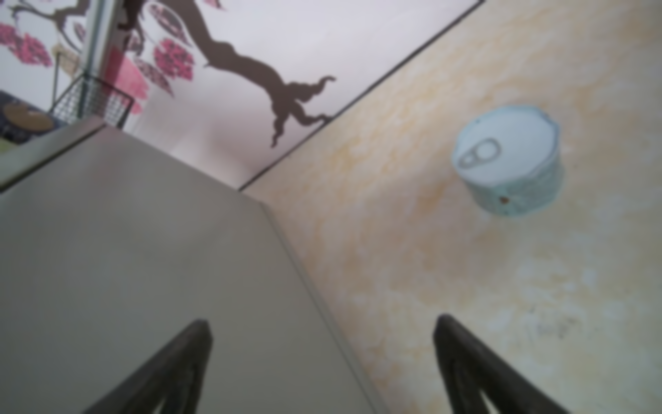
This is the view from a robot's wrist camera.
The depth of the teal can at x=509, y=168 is 18.7cm.
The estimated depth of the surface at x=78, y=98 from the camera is 54.3cm.
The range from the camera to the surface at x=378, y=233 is 32.2cm.
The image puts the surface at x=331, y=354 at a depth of 25.3cm.
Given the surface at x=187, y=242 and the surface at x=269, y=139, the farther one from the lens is the surface at x=269, y=139.
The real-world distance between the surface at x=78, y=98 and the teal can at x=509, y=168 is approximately 82.7cm.
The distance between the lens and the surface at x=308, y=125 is 60.6cm.
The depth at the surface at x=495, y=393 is 6.4cm.
